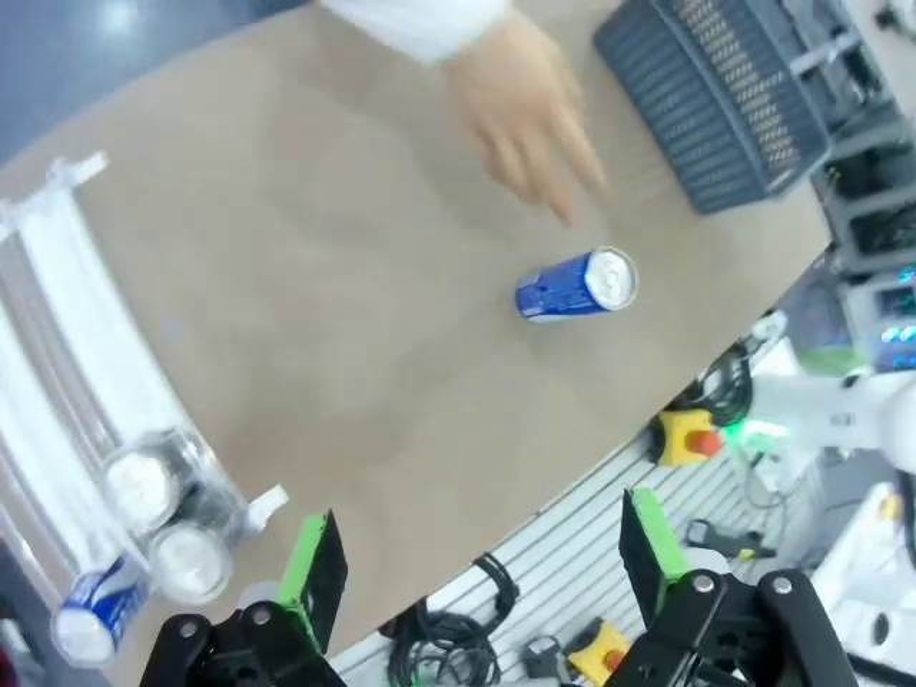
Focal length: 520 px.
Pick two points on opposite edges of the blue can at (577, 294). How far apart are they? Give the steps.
Actual size: about 4.8 cm
Endpoints: (572, 259), (580, 314)
Size in pixels = sqrt((580 - 572)^2 + (314 - 259)^2) = 56 px
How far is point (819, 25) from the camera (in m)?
2.253
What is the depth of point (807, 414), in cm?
68.1
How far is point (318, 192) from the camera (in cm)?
45.3
